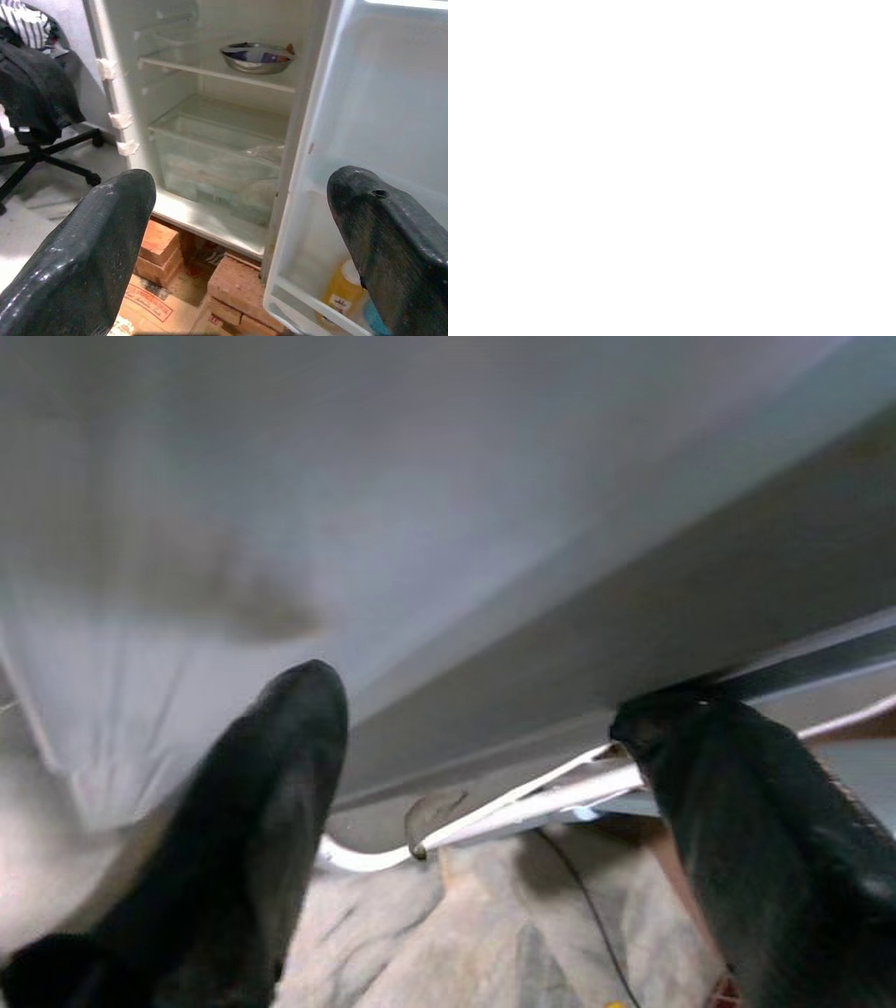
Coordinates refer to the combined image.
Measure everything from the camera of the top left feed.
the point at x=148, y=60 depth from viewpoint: 64.1 centimetres
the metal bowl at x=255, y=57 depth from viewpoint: 57.0 centimetres
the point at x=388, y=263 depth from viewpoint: 6.8 centimetres
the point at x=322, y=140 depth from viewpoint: 33.3 centimetres
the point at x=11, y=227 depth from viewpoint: 105.8 centimetres
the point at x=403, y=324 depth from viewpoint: 6.5 centimetres
